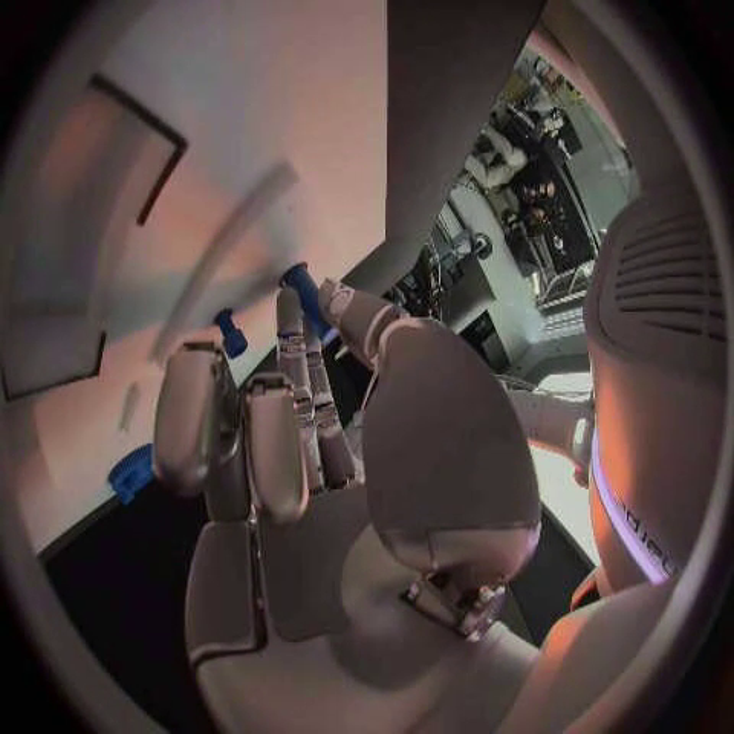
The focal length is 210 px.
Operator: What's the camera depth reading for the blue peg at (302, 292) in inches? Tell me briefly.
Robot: The camera is 4.8 in from the blue peg at (302, 292).
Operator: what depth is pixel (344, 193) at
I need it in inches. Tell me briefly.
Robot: Approximately 4.0 in.
